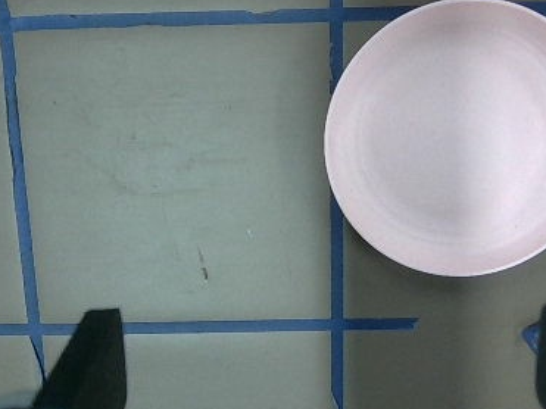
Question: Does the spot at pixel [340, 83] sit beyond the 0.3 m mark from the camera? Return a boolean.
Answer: True

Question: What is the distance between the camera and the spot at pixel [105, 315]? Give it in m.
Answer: ~0.141 m.

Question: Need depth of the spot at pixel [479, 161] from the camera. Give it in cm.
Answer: ~50.5 cm.

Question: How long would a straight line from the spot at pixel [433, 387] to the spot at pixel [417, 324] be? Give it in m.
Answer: ~0.056 m.

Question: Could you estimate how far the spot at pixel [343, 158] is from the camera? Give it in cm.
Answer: ~49.5 cm.

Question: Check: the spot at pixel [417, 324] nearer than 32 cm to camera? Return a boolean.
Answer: False

